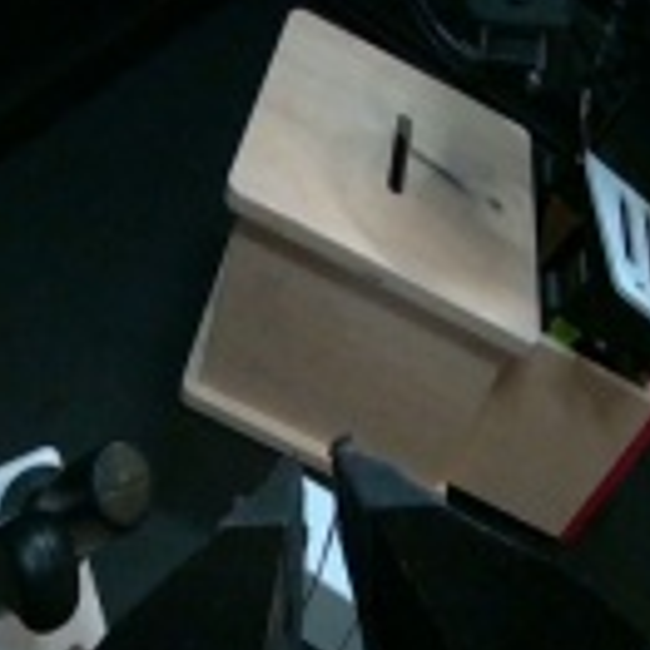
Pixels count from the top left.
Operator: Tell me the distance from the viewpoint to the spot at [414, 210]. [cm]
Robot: The camera is 35.9 cm from the spot at [414, 210].
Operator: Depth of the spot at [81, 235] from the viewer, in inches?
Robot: I'd estimate 17.1 in.
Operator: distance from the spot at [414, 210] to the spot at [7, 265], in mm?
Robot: Straight line: 212 mm.
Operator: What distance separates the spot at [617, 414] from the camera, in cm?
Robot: Its depth is about 36.7 cm.
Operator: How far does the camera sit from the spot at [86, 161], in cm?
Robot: 47.0 cm.
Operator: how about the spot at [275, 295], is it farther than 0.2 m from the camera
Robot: Yes.
